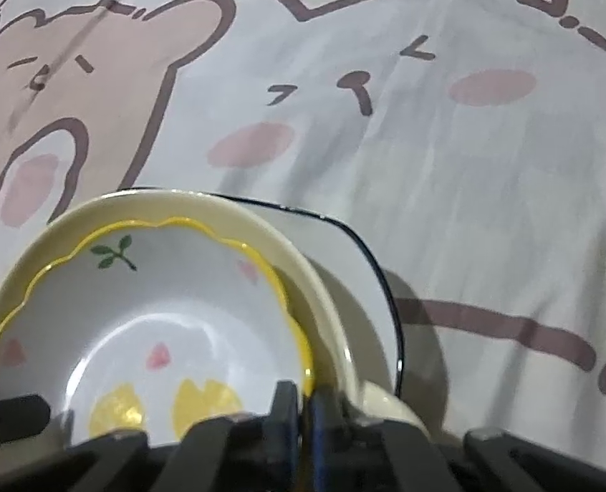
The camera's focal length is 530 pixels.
front-most of the white lemon-print bowl at pixel 150,312, the cream bowl at pixel 307,282: the cream bowl
front-most of the plate at pixel 368,275, the spot at 301,130: the plate at pixel 368,275
front-most of the spot at 469,212, the spot at 20,208: the spot at 469,212
front-most of the spot at 311,301, the spot at 468,228: the spot at 311,301
range to the spot at 589,276: 21.6 cm
the spot at 150,264 distance to camera: 20.4 cm
point-to-point distance the plate at pixel 368,275–the cream bowl at pixel 307,282: 2.5 cm
distance the spot at 20,208 to the white lemon-print bowl at pixel 150,312: 19.6 cm
